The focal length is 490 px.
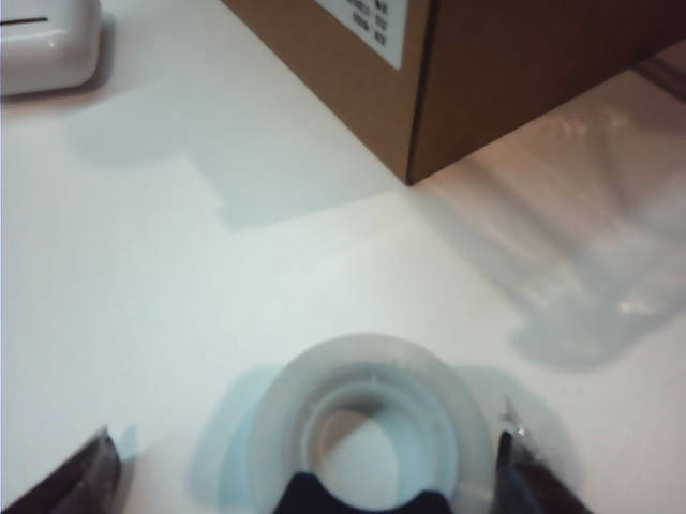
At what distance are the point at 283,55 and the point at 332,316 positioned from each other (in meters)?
0.108

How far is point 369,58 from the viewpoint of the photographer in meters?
0.134

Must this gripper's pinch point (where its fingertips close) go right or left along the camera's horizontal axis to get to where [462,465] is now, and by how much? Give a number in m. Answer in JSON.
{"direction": "right", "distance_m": 0.033}

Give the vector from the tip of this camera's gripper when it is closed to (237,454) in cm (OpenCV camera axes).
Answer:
(-1.6, 0.6, 1.5)

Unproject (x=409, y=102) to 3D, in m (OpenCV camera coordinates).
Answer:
(0.015, -0.041, 0.128)

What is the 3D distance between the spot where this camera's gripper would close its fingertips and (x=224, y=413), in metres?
0.029

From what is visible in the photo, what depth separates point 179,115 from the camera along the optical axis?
0.560 feet

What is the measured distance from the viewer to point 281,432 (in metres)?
0.103

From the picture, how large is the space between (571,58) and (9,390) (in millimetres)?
185

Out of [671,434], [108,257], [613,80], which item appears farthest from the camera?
[613,80]

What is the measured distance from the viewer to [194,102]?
17.4cm

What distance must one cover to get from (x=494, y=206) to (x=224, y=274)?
0.084 metres

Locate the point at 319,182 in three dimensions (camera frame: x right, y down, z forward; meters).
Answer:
(-0.010, -0.024, 0.155)

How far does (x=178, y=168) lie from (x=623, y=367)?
0.460 ft

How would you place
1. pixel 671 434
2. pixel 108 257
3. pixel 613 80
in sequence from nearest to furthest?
pixel 671 434 → pixel 108 257 → pixel 613 80

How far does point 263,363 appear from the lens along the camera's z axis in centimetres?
12.1

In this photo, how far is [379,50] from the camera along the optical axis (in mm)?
128

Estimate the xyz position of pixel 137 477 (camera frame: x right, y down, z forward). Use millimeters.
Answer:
(-47, 48, 107)

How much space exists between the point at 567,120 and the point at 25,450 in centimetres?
18.7

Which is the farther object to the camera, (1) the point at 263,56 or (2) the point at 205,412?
(1) the point at 263,56

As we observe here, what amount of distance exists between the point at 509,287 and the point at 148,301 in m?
0.098

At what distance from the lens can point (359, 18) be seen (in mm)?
129

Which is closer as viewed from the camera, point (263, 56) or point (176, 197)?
point (176, 197)

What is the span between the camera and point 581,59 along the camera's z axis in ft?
0.530

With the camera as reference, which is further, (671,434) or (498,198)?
(498,198)

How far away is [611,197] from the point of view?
0.504 ft
